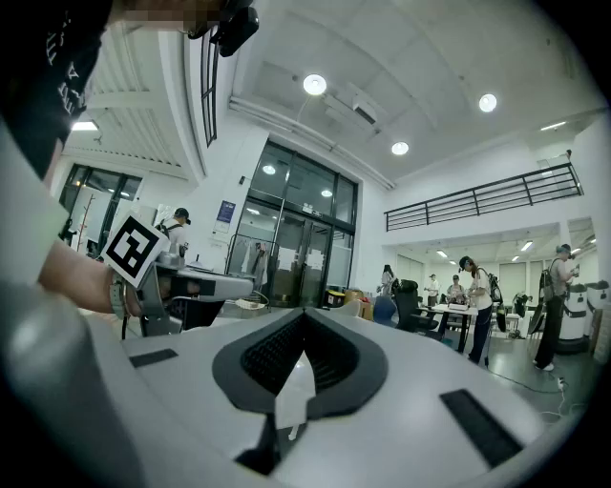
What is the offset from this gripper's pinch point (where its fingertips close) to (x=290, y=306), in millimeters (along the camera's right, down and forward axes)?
(-386, 1604, 3259)

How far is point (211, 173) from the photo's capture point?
2568 mm

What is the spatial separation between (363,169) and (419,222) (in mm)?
2471

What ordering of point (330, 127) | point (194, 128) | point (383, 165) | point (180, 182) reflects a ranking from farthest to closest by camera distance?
point (383, 165) > point (330, 127) > point (180, 182) > point (194, 128)

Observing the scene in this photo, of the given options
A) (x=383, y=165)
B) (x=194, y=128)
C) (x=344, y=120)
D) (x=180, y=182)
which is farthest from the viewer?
(x=383, y=165)

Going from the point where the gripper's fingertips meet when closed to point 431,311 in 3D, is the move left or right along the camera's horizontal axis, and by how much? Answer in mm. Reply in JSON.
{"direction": "right", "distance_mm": 1720}

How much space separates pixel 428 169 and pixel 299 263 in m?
5.17

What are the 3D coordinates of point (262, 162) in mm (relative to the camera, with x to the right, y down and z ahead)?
(-1167, -2011, 3449)

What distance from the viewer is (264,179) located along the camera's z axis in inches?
135.16

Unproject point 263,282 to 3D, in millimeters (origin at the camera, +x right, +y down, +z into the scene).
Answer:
(-824, 820, 2612)

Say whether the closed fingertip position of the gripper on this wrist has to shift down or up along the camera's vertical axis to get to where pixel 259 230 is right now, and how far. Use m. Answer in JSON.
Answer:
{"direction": "up", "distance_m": 0.262}

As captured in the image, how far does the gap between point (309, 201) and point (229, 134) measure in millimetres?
2682

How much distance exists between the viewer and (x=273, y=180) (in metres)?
3.54

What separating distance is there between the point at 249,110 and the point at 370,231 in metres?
4.91

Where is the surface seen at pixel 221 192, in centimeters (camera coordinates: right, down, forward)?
(-174.0, -97.2, 265.9)

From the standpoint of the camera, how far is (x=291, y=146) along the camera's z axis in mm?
3689

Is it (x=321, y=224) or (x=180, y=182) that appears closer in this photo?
(x=180, y=182)

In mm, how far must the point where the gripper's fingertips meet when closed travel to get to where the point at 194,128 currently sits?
2483

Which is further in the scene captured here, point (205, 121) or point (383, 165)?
point (383, 165)

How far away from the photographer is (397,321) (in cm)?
189.0

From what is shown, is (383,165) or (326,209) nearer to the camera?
(326,209)

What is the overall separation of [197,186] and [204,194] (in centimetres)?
25.6

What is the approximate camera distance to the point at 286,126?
126.70 inches

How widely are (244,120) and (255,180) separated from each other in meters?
1.70

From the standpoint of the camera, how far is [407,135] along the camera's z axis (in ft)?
11.16

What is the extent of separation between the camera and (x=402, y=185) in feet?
14.97

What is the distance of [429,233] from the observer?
3414 mm
